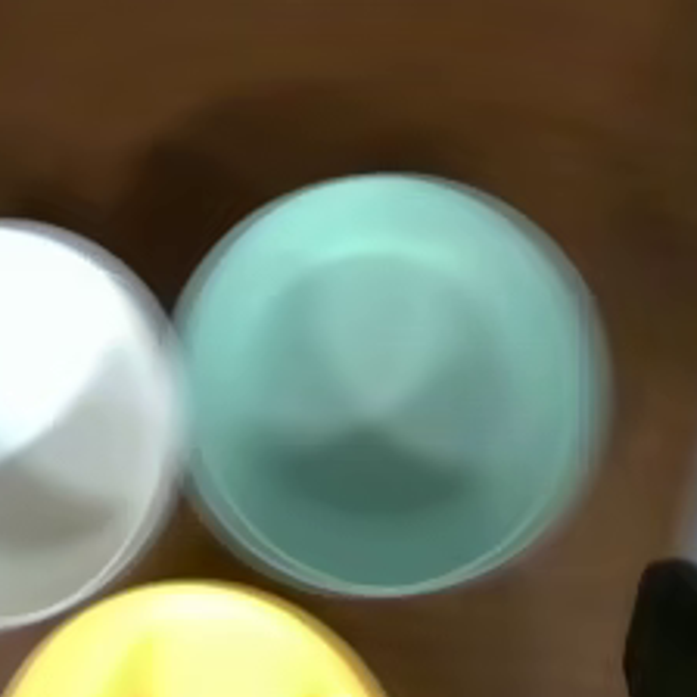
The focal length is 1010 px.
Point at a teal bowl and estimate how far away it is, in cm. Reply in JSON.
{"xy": [387, 318], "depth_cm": 34.1}
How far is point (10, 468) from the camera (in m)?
0.349
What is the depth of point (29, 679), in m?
0.298
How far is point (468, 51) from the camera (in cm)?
35.2
